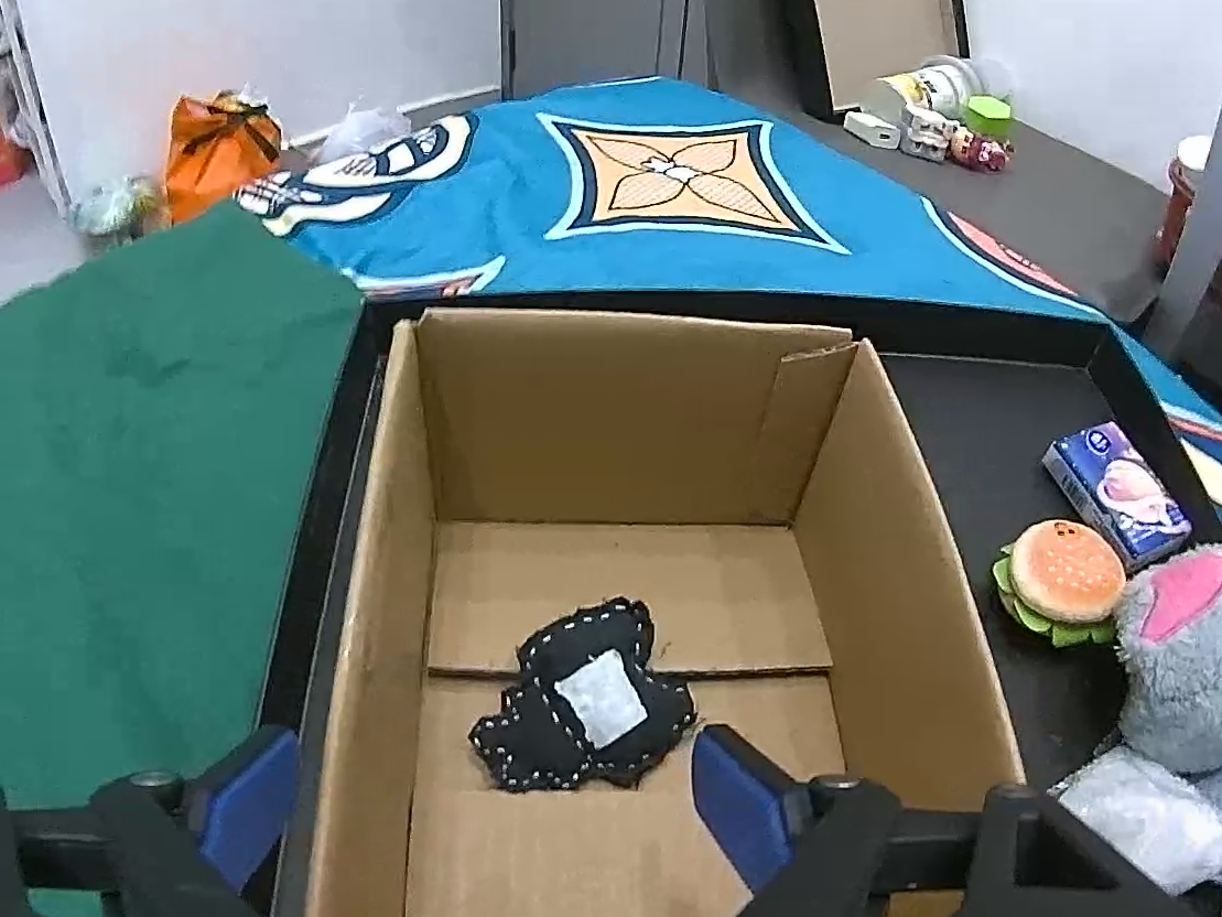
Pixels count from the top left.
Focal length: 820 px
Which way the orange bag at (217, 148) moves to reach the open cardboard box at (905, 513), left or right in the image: right.
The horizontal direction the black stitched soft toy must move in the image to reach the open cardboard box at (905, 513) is right.
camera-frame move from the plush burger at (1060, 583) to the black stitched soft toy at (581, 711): 18.7 cm to the left, 3.5 cm down and 1.5 cm back
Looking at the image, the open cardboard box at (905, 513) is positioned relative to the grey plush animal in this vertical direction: up.
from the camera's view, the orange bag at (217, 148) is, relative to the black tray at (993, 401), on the left.
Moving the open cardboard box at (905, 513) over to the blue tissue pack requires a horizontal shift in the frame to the right.
